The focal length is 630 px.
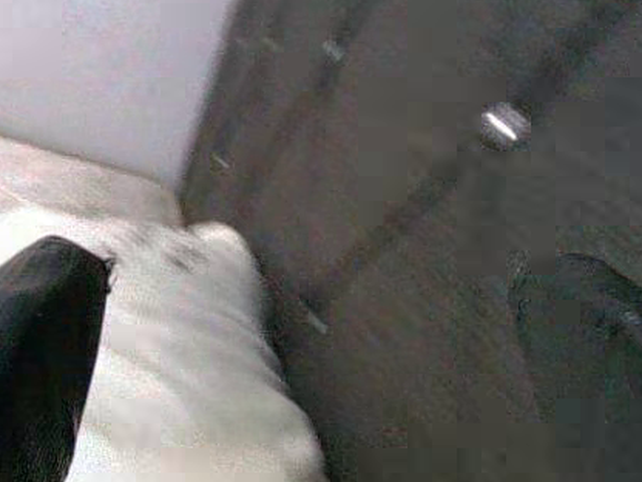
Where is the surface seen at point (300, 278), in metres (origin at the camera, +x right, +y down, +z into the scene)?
(-0.017, 0.029, 0.485)

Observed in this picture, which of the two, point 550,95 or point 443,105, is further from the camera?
point 443,105

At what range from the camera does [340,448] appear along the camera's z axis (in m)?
0.348

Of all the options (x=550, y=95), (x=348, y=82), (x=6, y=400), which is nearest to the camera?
(x=6, y=400)

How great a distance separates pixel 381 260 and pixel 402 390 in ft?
0.286

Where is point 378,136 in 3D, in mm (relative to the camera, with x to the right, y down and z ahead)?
(38, -70, 427)

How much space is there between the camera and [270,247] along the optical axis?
1.887 ft

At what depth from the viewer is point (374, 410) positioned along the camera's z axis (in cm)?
33.0

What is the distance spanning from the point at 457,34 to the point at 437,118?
0.052 meters

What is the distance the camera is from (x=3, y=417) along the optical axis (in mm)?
61

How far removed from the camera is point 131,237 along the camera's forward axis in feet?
1.631

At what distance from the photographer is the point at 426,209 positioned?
0.343m

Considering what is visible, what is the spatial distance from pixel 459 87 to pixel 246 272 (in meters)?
0.263

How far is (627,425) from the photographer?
0.255 ft

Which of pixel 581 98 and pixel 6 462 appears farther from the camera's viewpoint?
pixel 581 98

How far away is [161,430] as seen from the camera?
0.872 feet

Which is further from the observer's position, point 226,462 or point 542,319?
point 226,462

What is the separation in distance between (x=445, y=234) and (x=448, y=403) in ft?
0.281

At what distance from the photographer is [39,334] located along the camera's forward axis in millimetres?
69

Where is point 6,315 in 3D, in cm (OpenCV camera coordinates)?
(-3.5, 0.8, 6.7)

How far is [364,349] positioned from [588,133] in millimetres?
168

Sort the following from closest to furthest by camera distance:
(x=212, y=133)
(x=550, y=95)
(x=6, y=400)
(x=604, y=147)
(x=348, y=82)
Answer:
(x=6, y=400) → (x=604, y=147) → (x=550, y=95) → (x=348, y=82) → (x=212, y=133)

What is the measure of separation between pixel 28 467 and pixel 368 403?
282 millimetres
